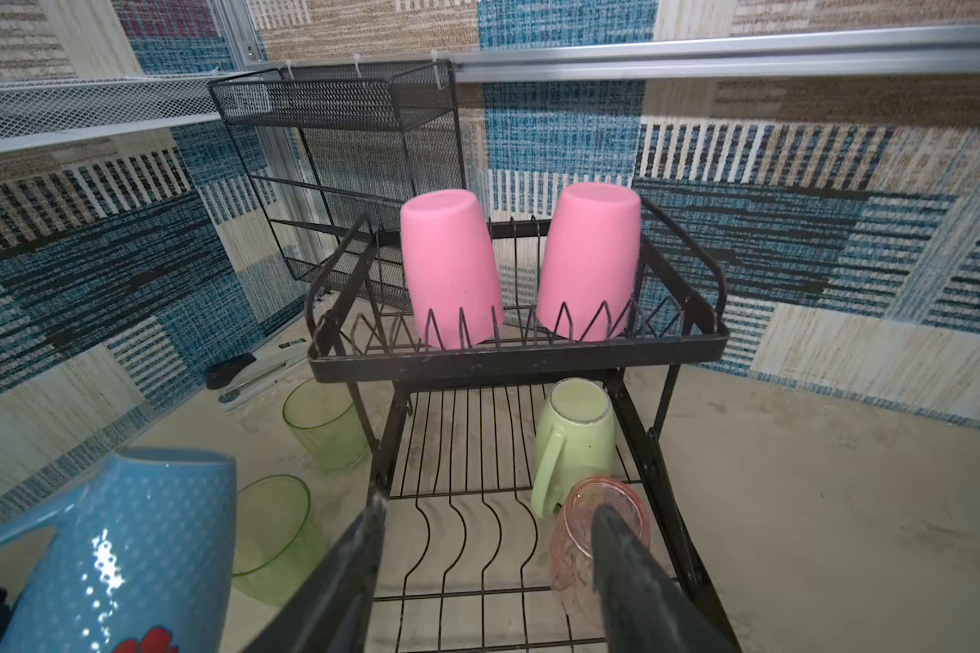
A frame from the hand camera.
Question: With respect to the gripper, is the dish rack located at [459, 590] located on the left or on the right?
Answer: left

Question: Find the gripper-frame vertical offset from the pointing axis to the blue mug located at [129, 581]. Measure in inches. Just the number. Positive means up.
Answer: -2.9

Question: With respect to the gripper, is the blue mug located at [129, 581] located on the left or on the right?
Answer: left

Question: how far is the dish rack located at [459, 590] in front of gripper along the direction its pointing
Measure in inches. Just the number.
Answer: 5.4

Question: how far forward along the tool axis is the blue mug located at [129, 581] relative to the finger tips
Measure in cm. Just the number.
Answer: 3.0

